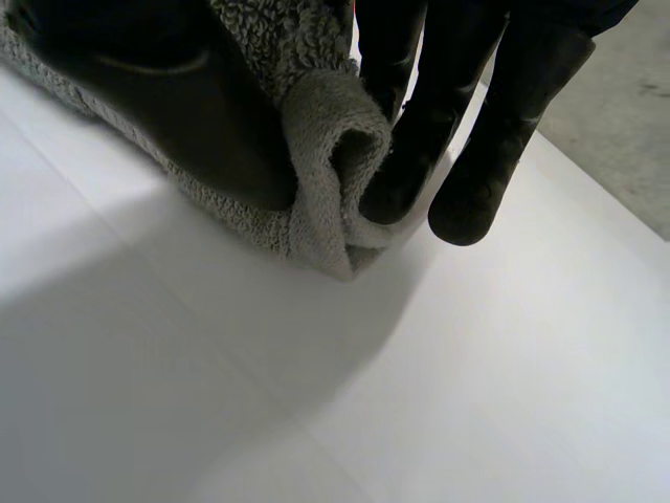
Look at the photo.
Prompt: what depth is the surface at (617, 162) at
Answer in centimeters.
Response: The camera is 50.4 cm from the surface at (617, 162).

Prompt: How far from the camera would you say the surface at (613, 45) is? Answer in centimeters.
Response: Roughly 46.2 cm.

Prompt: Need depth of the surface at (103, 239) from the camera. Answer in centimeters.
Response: About 12.2 cm from the camera.

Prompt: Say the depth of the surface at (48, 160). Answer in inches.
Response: About 5.0 in from the camera.

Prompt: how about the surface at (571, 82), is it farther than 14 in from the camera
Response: Yep.

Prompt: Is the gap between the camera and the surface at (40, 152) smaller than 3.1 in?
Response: Nope.

